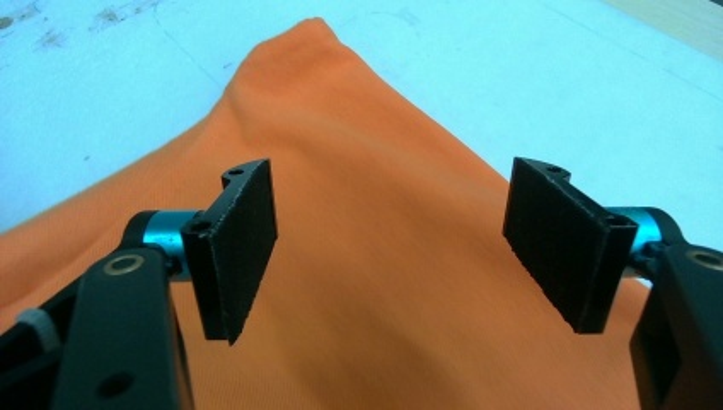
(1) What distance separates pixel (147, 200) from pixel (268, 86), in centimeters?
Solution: 8.5 centimeters
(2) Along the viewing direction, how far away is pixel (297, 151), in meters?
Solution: 0.184 meters
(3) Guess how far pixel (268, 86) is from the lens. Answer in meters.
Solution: 0.203 meters
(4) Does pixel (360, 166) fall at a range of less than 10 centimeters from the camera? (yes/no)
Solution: no
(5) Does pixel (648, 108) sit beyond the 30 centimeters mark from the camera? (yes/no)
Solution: no
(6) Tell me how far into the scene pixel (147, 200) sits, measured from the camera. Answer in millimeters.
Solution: 175 millimeters
